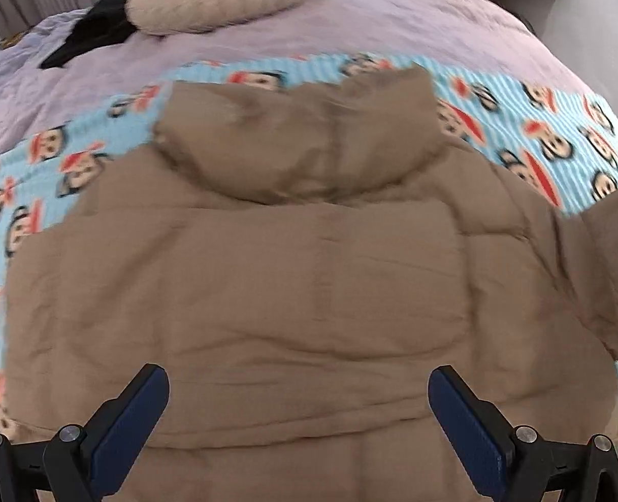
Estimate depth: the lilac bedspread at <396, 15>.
Around 45.5 centimeters.
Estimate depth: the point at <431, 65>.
Around 35.5 centimeters.
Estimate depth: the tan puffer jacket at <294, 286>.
Around 18.3 centimeters.
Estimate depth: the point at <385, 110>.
Around 22.0 centimeters.
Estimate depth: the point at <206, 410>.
Around 15.6 centimeters.
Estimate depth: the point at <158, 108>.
Around 30.2 centimeters.
